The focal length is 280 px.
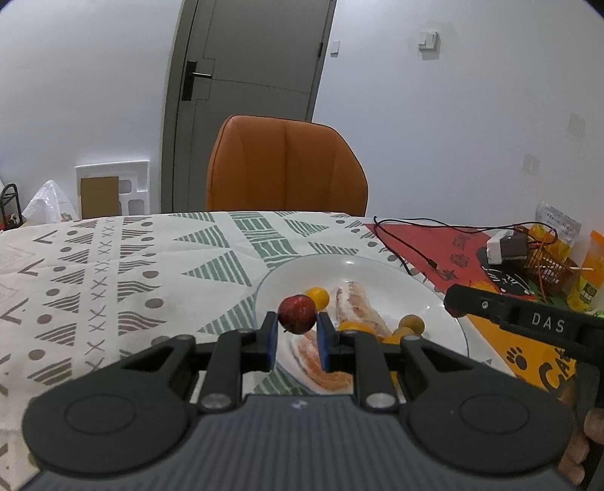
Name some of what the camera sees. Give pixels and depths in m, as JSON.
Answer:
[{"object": "white plate", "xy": [434, 302], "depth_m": 0.282}, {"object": "small red fruit", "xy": [297, 314], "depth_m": 0.150}, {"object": "patterned cloth", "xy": [113, 272], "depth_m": 0.266}]

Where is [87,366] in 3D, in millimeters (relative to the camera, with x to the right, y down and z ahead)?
(-167, 91, 162)

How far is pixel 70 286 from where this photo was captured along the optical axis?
230 mm

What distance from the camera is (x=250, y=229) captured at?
0.43 m

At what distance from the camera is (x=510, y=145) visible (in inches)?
24.10

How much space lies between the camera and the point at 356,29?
112.7 cm

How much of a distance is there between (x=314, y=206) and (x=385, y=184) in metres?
0.50

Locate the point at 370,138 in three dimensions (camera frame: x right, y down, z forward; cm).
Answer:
(32.9, -52.4, 118.8)

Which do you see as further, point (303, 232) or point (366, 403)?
point (303, 232)

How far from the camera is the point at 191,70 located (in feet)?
3.93

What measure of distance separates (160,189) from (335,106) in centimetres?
109.9

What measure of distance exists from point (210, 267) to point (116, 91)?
1.44m

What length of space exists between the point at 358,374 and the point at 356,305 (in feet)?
0.67

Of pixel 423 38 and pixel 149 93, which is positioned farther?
pixel 149 93

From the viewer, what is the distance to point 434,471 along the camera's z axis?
3.5cm

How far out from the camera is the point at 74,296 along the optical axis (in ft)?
0.73

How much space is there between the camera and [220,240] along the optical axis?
1.222 ft

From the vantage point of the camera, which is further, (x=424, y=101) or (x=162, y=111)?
(x=162, y=111)
